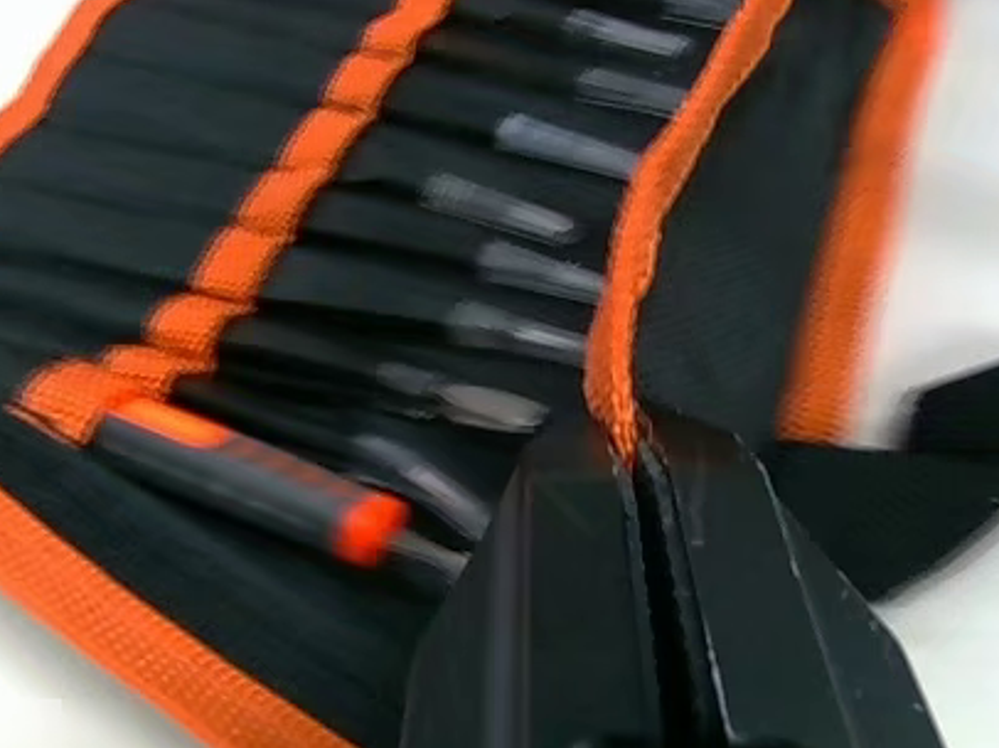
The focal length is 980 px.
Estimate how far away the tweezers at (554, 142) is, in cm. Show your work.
Actual size: about 2.6 cm
Edges: (495, 127), (635, 164)
Size in the image = sqrt((635 - 495)^2 + (164 - 127)^2) = 145 px
Depth = focal length * actual size / size in the image = 980 * 2.6 / 145 = 17.6 cm
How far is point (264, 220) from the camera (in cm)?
16.0
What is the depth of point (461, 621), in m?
0.065
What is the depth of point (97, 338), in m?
0.148
